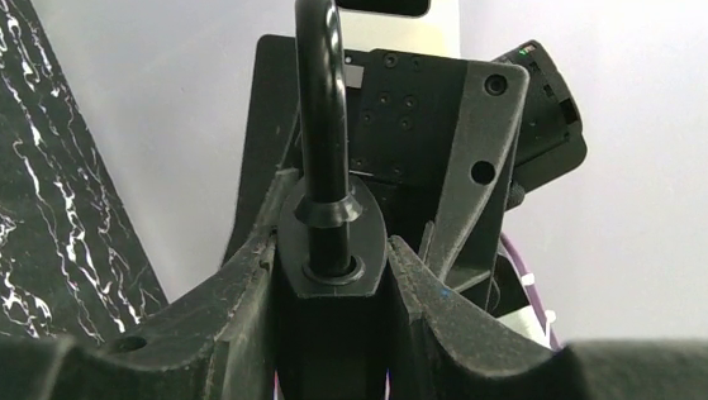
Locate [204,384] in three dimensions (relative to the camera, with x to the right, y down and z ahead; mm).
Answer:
(-19, 24, 70)

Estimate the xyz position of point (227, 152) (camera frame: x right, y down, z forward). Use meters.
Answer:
(-0.183, -0.069, 0.788)

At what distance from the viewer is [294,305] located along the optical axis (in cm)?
11.0

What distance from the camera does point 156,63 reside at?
79.9 centimetres

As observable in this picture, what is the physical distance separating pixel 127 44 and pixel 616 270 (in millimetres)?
746

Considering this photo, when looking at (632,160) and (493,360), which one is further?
(632,160)

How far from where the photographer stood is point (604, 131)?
66.6 centimetres

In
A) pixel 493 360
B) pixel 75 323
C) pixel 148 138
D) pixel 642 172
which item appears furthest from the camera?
pixel 148 138

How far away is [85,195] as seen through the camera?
0.724 m

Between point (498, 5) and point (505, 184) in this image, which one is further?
point (498, 5)

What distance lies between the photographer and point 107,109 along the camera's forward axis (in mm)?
818

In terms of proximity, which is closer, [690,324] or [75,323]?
[75,323]

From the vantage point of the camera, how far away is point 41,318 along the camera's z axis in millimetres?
573

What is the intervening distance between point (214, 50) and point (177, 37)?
0.204 feet

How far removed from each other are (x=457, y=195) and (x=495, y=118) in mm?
32

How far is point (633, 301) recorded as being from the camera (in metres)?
0.675

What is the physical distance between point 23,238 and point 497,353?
65.1 centimetres

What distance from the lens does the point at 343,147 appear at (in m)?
0.105

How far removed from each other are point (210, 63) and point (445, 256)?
0.694 m

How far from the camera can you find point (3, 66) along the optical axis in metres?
0.680

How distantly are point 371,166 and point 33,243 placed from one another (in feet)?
1.778

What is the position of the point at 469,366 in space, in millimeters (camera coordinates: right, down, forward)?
(13, 19, 63)

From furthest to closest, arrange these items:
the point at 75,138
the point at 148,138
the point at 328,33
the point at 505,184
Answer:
the point at 148,138, the point at 75,138, the point at 505,184, the point at 328,33
